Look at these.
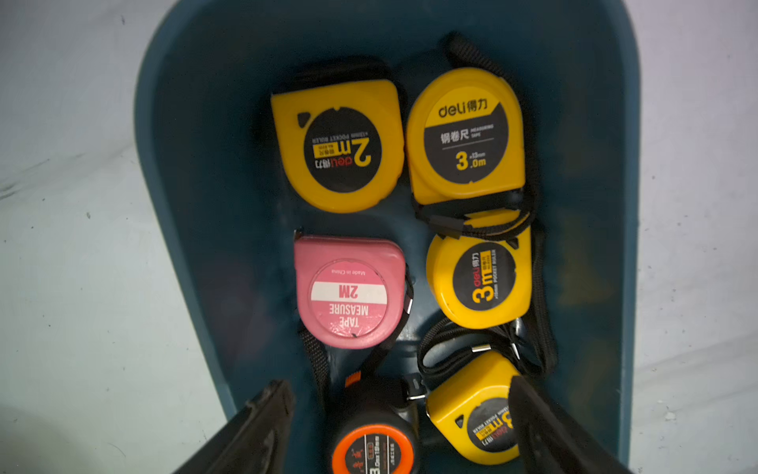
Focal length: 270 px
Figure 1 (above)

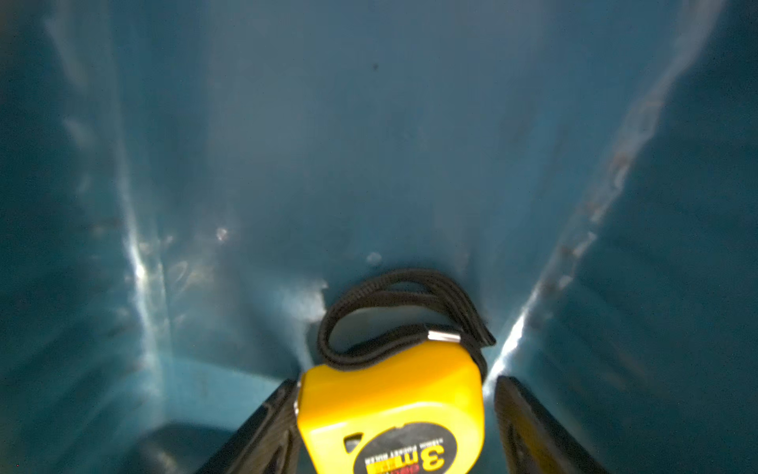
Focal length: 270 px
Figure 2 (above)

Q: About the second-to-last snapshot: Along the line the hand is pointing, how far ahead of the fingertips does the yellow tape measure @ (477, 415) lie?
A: 2.9cm
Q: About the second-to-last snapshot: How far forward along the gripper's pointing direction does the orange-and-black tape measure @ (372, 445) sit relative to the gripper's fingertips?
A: 1.8cm
